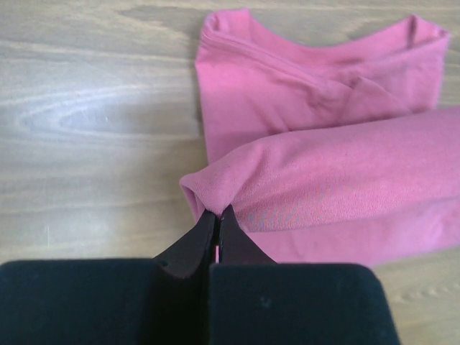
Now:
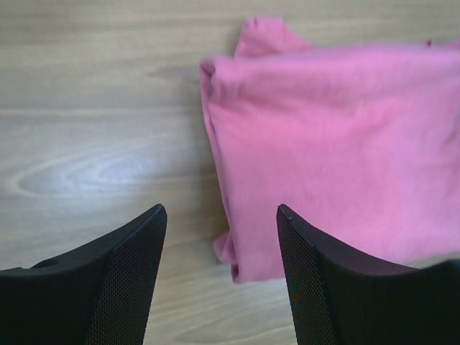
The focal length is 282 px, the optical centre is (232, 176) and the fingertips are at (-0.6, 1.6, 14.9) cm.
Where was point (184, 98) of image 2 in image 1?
[163, 47]
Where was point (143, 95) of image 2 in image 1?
[114, 36]
